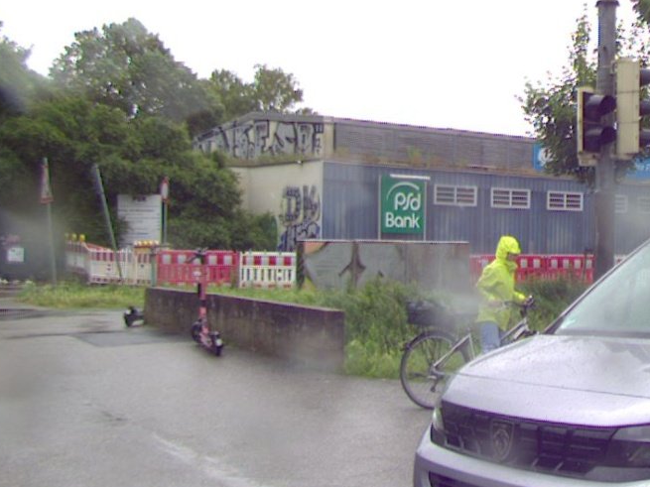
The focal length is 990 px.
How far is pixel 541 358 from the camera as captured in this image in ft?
13.0

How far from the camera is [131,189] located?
114 feet

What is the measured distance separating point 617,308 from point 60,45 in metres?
66.7

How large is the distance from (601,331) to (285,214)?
3416cm

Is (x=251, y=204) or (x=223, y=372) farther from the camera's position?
(x=251, y=204)

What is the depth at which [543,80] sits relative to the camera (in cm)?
2235

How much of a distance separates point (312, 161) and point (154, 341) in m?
23.5

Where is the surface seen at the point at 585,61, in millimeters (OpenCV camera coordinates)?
(5928, -3994, 21881)

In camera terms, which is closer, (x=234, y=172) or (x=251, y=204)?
(x=234, y=172)

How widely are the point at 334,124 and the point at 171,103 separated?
90.7 feet

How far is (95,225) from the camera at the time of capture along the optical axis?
3501 centimetres

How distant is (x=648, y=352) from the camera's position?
3.59 metres

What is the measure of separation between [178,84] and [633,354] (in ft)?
213

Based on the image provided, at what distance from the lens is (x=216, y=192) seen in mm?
35870

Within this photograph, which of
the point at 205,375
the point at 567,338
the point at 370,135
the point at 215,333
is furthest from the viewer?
the point at 370,135

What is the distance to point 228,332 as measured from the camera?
13009mm

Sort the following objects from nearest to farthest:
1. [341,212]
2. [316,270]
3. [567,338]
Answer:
[567,338] → [316,270] → [341,212]

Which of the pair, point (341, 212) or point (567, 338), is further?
point (341, 212)

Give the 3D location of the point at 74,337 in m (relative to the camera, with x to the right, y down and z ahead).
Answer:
(-3.23, 1.21, 13.86)

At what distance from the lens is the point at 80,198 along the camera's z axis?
35.0 metres

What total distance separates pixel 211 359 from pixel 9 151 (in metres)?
24.8

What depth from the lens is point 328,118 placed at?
38.8 meters

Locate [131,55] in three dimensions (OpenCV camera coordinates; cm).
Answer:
(-1167, -1134, 6484)
